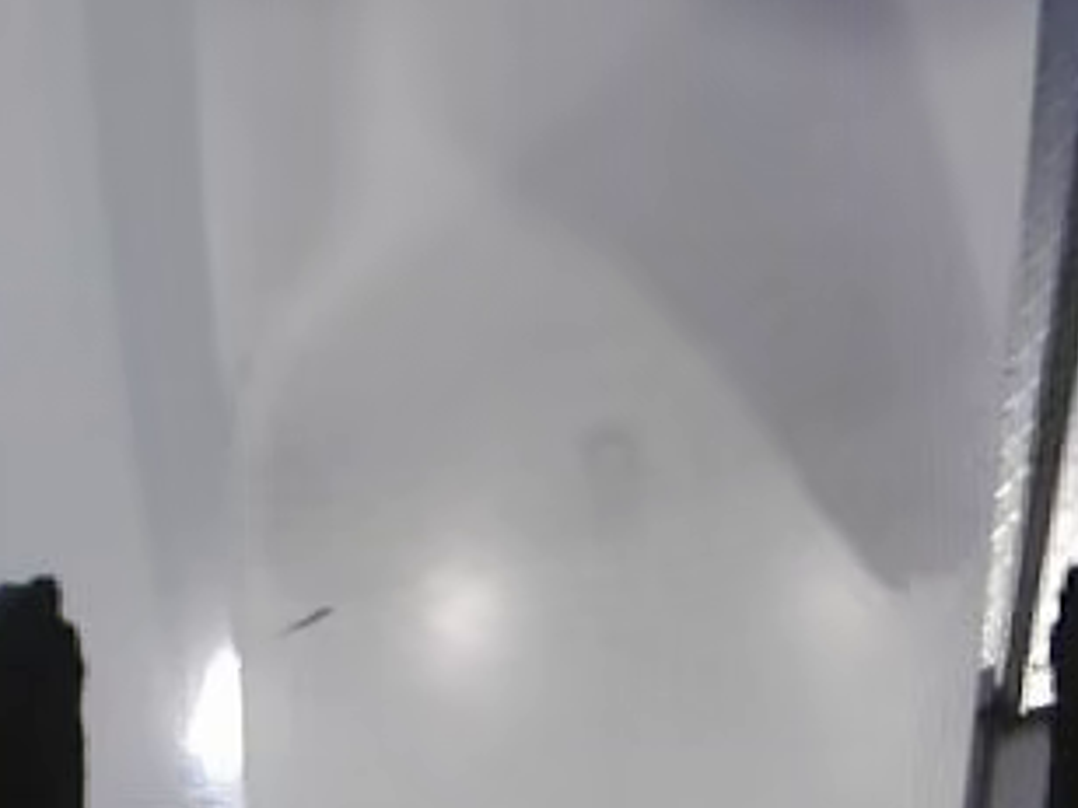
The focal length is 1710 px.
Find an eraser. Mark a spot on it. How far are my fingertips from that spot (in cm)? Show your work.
Where the fingertips would meet: at (558, 685), depth ≈ 12.1 cm
Eraser: at (621, 355), depth ≈ 12.9 cm
Forward = object depth - fingertip depth = 12.9 - 12.1 = 0.8 cm
Right of the fingertips ≈ 0.5 cm
Down from the fingertips ≈ -2.3 cm
Distance = √(forward² + right² + down²) = √(0.8² + 0.5² + (-2.3)²) = 2.5 cm
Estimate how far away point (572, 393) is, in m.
0.13
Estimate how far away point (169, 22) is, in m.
0.15
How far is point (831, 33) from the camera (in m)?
0.12
